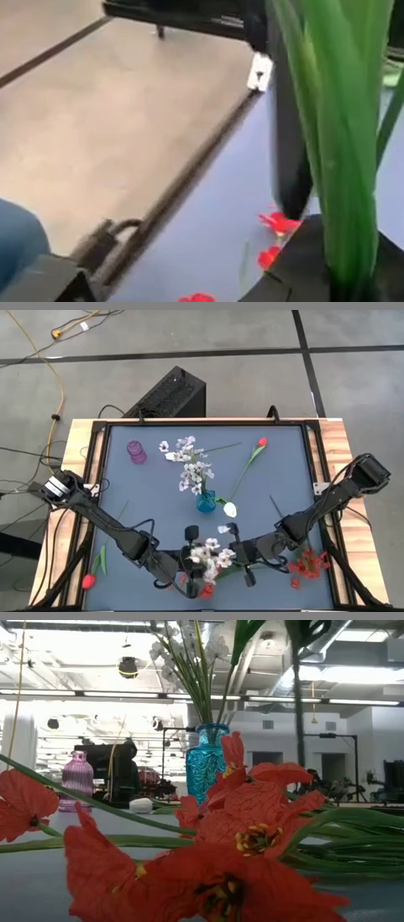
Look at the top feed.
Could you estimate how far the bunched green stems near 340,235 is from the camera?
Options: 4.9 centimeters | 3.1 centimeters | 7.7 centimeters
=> 7.7 centimeters
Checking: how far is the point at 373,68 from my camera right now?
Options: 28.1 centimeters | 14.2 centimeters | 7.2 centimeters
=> 7.2 centimeters
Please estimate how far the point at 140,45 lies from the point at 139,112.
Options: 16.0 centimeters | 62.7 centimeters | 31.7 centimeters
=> 62.7 centimeters
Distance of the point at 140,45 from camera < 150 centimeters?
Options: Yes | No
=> No
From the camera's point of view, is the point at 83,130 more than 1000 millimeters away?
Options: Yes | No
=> Yes
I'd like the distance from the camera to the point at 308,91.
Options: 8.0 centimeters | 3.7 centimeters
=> 8.0 centimeters
